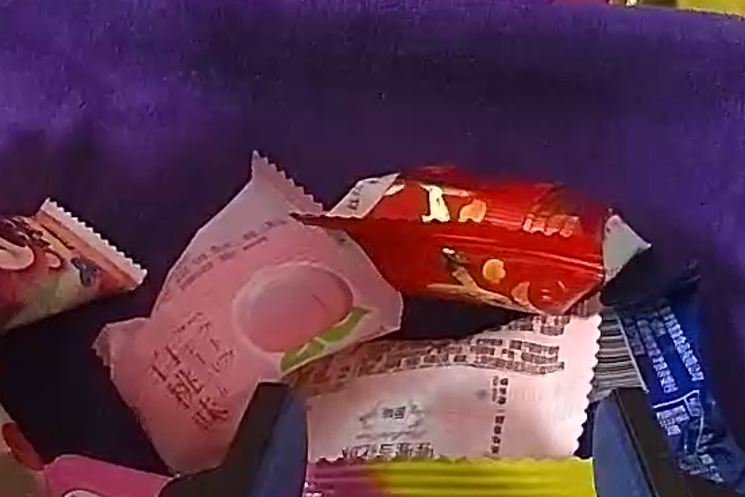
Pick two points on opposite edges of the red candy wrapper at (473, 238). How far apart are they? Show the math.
True size ≈ 2.2 cm
Edges: (465, 297), (483, 178)
Apparent size = √((483 - 465)² + (297 - 178)²) = 120 px
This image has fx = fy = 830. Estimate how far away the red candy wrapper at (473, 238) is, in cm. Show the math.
Depth = focal length · true size / apparent size = 830 · 2.2 / 120 = 15.2 cm
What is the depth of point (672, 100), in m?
0.196
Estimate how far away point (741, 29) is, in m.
0.188
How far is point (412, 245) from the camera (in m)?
0.150
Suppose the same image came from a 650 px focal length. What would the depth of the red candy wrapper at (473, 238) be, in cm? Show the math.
Depth = focal length · true size / apparent size = 650 · 2.2 / 120 = 11.9 cm
